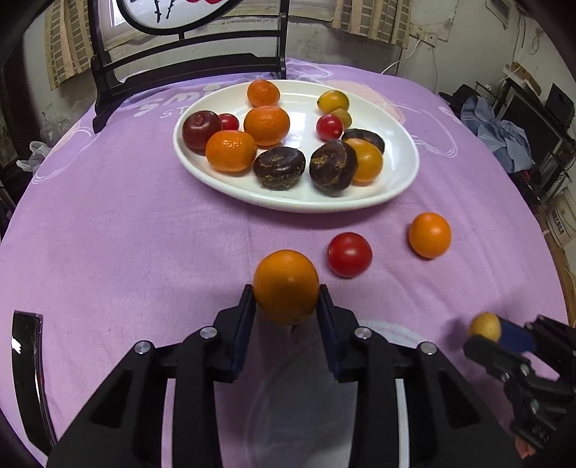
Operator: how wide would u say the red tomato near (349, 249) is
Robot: about 2.9 centimeters
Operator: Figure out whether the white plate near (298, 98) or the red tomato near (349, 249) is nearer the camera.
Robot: the red tomato
